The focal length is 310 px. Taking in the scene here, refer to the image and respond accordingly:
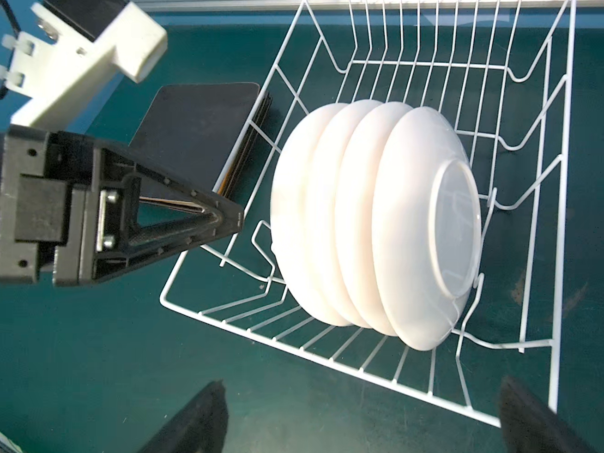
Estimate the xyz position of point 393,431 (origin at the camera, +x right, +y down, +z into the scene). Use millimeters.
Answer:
(93, 192, 305)

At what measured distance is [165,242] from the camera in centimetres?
18.0

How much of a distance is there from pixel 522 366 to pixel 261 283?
307mm

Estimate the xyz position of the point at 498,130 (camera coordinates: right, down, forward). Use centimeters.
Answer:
(25.3, -11.5, 35.9)

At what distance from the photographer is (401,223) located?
0.676 feet

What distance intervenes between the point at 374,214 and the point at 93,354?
18.06 inches

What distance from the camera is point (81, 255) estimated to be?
6.51 inches

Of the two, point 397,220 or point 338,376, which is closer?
point 397,220

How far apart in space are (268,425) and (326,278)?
21.4 centimetres

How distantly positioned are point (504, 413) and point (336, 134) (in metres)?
0.197

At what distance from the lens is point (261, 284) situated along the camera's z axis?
417 mm

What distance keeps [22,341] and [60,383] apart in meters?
0.107

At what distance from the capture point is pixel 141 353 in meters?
0.450

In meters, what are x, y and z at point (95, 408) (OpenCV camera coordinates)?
(-0.250, 0.213, 0.447)

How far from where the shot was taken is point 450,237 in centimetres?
23.4

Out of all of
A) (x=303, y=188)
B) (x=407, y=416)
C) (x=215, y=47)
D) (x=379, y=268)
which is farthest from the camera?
(x=215, y=47)

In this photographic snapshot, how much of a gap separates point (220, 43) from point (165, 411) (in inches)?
23.73

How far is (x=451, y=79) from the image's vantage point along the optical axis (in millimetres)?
415

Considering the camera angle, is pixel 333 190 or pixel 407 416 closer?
pixel 333 190

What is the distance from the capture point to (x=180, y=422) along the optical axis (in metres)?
0.082

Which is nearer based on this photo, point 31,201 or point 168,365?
point 31,201

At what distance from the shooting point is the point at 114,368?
45.9 cm

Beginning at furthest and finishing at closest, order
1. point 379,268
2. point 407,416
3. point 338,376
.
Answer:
point 338,376, point 407,416, point 379,268
